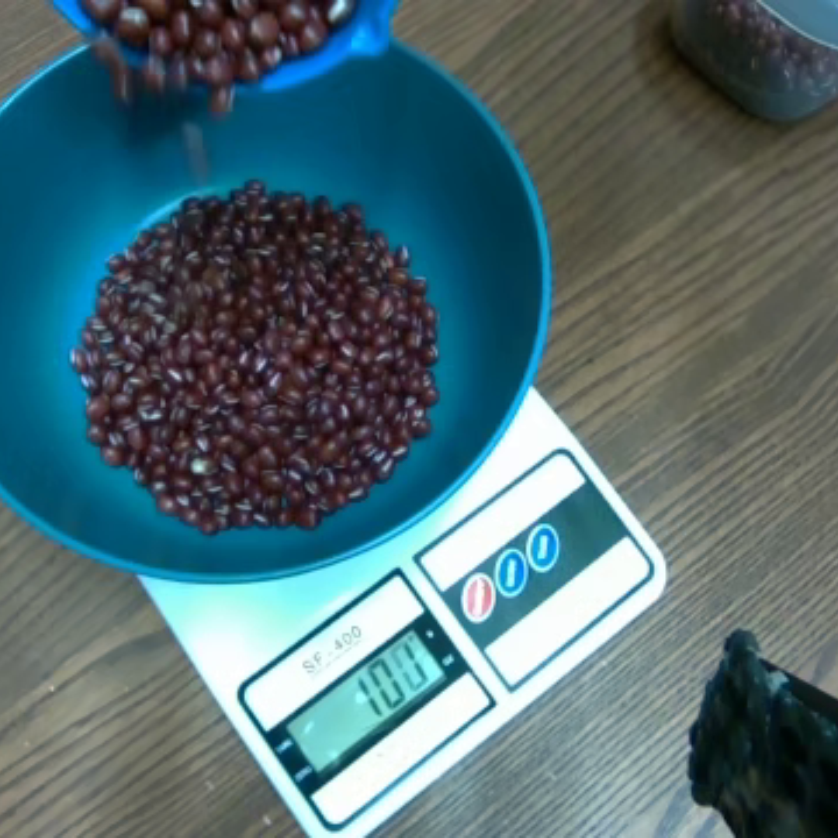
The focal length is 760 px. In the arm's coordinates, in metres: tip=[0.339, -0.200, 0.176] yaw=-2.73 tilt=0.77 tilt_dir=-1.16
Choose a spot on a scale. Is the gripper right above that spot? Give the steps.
Scale: pixel (368, 659)
Where the gripper would land: (347, 675)
Error right in the picture ≈ 0.006 m
Error up in the picture ≈ 0.005 m
Picture right, in the arm's axes = (cos(yaw), sin(yaw)) = (cos(-2.73), sin(-2.73)) = (-0.916, -0.400)
Picture up, in the arm's axes = (-sin(yaw), cos(yaw)) = (0.400, -0.916)
Move = error right · picture right + error up · picture up = 0.006 · (-0.916, -0.400) + 0.005 · (0.400, -0.916) = (-0.003, -0.007) m
Goal = tip + move = (0.339, -0.200) + (-0.003, -0.007) = (0.336, -0.207) m
Length of the move = √((-0.003)² + (-0.007)²) = 0.008 m
Lined up (within 0.02 m)? 0.008 < 0.02, so yes
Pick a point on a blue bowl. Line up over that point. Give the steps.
Blue bowl: pixel (380, 138)
Where the gripper would land: (347, 675)
Error right in the picture ≈ 0.010 m
Error up in the picture ≈ 0.169 m
Picture right, in the arm's axes = (cos(yaw), sin(yaw)) = (cos(-2.73), sin(-2.73)) = (-0.916, -0.400)
Picture up, in the arm's axes = (-sin(yaw), cos(yaw)) = (0.400, -0.916)
Move = error right · picture right + error up · picture up = 0.010 · (-0.916, -0.400) + 0.169 · (0.400, -0.916) = (0.058, -0.159) m
Goal = tip + move = (0.339, -0.200) + (0.058, -0.159) = (0.397, -0.359) m
Length of the move = √(0.058² + (-0.159)²) = 0.169 m
Already lined up (within 0.02 m)? 0.169 ≥ 0.02, so no
